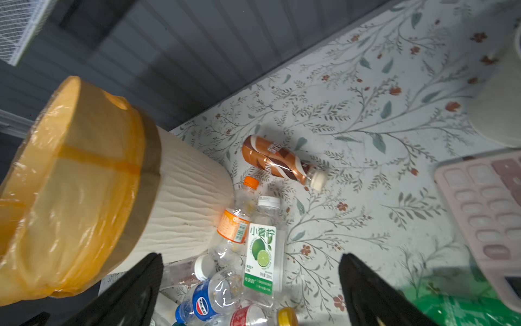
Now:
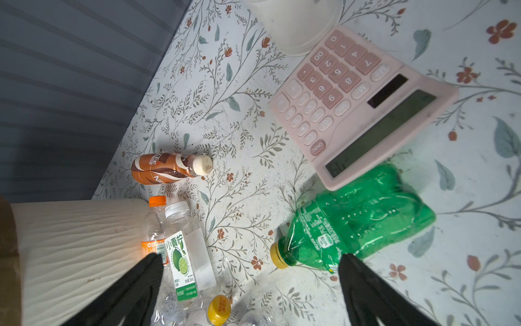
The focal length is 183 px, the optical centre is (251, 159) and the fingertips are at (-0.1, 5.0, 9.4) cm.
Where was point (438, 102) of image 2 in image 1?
out of view
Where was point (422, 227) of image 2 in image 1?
out of view
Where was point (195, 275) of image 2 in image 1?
[273, 275]
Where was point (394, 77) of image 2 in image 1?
out of view
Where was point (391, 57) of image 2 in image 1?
out of view
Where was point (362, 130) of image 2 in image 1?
out of view
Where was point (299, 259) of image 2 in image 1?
out of view
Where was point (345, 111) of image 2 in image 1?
out of view
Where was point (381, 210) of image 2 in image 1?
out of view
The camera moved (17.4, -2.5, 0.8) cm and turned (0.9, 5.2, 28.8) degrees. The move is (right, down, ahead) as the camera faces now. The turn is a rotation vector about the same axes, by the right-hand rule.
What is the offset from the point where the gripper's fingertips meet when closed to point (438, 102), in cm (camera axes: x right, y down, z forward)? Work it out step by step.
Same point in image 1: out of view, so can't triangulate
Estimated depth ~ 13.9 cm
Right of the camera ~ 14.3 cm
Down from the camera ~ -4.0 cm
From the fingertips = (right, down, depth) - fingertips = (14.3, -4.0, 13.9) - (-0.1, 5.0, 9.4) = (14.4, -9.0, 4.5) cm
Between the fingers? no
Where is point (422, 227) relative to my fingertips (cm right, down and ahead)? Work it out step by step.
Same point in image 1: out of view, so can't triangulate
Estimated depth ~ 14.1 cm
Right of the camera ~ 13.3 cm
Down from the camera ~ 5.0 cm
From the fingertips = (right, down, depth) - fingertips = (13.3, 5.0, 14.1) - (-0.1, 5.0, 9.4) = (13.4, 0.0, 4.7) cm
Between the fingers? no
